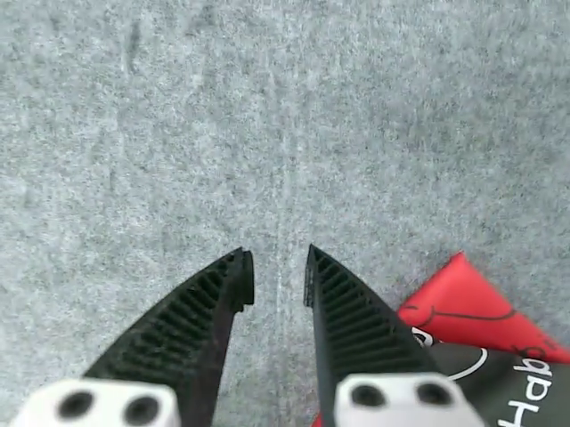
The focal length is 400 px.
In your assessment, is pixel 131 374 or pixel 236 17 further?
pixel 236 17

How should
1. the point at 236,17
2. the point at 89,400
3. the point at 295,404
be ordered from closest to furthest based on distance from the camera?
the point at 89,400 → the point at 236,17 → the point at 295,404

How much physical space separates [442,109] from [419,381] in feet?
0.570

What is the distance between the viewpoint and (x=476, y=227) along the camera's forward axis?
0.228m

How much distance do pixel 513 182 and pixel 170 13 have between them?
204mm

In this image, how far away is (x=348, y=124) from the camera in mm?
218

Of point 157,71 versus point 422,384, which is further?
point 157,71

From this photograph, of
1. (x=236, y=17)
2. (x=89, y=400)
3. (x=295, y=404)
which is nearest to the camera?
(x=89, y=400)

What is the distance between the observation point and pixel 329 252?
228 millimetres

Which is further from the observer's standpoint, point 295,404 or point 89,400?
point 295,404

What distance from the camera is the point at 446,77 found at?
21.5cm

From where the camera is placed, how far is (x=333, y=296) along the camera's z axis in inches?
4.33

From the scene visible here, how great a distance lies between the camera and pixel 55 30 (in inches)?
8.19

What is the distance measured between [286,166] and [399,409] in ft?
0.521

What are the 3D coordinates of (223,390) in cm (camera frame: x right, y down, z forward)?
(-3.4, 10.9, 24.2)

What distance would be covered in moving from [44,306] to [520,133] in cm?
28.4

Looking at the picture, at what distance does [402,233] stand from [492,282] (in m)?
0.060

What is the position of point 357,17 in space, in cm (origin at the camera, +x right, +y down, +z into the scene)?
(4.0, -9.8, 20.9)

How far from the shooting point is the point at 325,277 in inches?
4.72

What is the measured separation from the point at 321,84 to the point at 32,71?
0.151 metres

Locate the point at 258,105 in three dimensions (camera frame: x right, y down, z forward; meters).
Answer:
(-0.011, -0.054, 0.214)

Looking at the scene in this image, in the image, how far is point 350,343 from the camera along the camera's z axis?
9.2 centimetres

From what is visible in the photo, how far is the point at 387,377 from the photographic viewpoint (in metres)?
0.080
